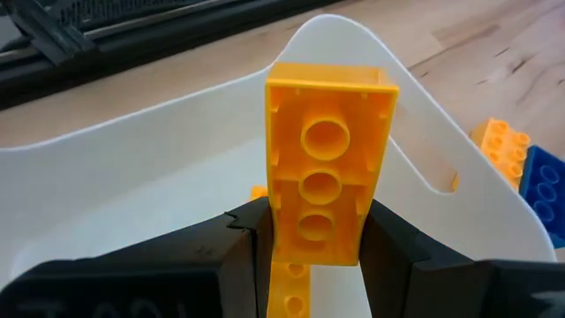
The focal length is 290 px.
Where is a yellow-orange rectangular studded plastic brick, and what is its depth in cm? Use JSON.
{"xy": [330, 102], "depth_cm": 7.2}
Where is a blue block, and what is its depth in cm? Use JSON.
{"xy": [542, 184], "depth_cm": 18.9}
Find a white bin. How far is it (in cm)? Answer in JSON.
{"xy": [112, 185], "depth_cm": 14.9}
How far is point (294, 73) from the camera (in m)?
0.075
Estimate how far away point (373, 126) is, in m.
0.073
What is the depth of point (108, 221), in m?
0.155
